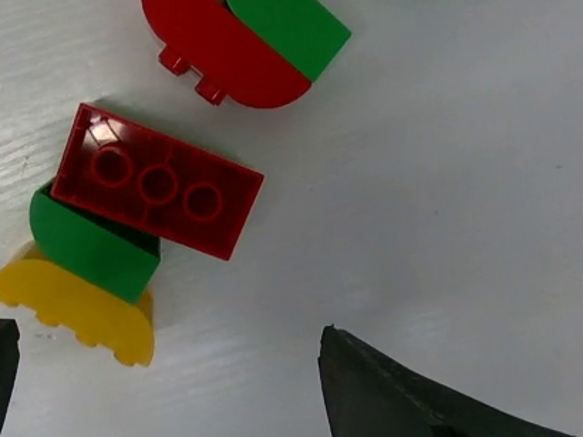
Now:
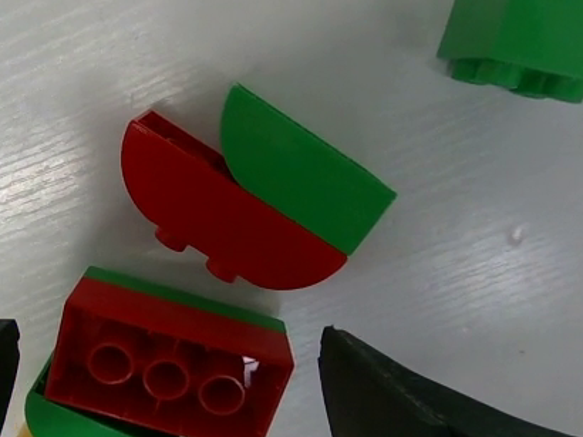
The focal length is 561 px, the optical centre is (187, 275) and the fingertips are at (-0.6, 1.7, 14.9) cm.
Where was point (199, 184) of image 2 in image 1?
[202, 8]
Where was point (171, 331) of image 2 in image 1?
[165, 139]
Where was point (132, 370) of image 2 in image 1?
[130, 175]
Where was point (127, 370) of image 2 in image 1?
[125, 175]
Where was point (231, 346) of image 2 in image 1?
[214, 156]
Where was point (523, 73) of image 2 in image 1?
out of view
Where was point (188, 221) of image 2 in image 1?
[190, 41]
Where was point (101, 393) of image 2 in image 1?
[100, 196]
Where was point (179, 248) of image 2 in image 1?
[180, 68]
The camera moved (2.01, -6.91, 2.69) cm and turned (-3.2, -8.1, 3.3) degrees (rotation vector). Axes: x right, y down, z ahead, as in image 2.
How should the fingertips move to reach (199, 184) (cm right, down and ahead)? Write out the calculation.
In image 1: (202, 8)
Lens distortion: small
Corrected for the turn = (202, 8) rotated by (3.2, 8.1, -3.3) degrees = (267, -38)
Shift in y = -38 - 184 = -222 px
Pixels from centre = -38 - 275 = -313 px
Depth = (focal length * move down - pixels from centre * move ahead) / shift = (561 * (-6.91) - (-313) * 2.69) / (-222) = (-3876.51 - (-841.97)) / (-222) = -3034.54 / (-222) = 13.7 cm
Right of the camera = (x - centre x) * depth / focal length = (199 - 187) * 13.7 / 561 = 0.3 cm
Down from the camera = (y - centre y) * depth / focal length = (184 - 275) * 13.7 / 561 = -2.2 cm
From the fingertips = (right, down, depth) - fingertips = (0.3, -2.2, 13.7) - (-0.6, 1.7, 14.9) = (0.9, -3.9, -1.2) cm
Between the fingers? no
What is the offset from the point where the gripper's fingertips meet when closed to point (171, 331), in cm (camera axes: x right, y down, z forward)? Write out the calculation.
In image 1: (165, 139)
Lens distortion: small
Corrected for the turn = (165, 139) rotated by (3.2, 8.1, -3.3) degrees = (236, 104)
Shift in y = 104 - 331 = -227 px
Pixels from centre = 104 - 275 = -171 px
Depth = (focal length * move down - pixels from centre * move ahead) / shift = (561 * (-6.91) - (-171) * 2.69) / (-227) = (-3876.51 - (-459.99)) / (-227) = -3416.52 / (-227) = 15.1 cm
Right of the camera = (x - centre x) * depth / focal length = (171 - 187) * 15.1 / 561 = -0.4 cm
Down from the camera = (y - centre y) * depth / focal length = (331 - 275) * 15.1 / 561 = 1.5 cm
From the fingertips = (right, down, depth) - fingertips = (-0.4, 1.5, 15.1) - (-0.6, 1.7, 14.9) = (0.2, -0.2, 0.2) cm
Between the fingers? yes
